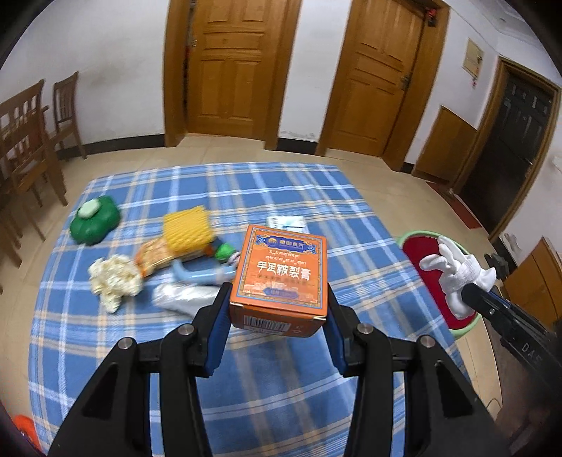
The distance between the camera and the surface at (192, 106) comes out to 1.66 m.
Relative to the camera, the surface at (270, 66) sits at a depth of 1.38 m.
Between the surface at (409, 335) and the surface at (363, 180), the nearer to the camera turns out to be the surface at (409, 335).
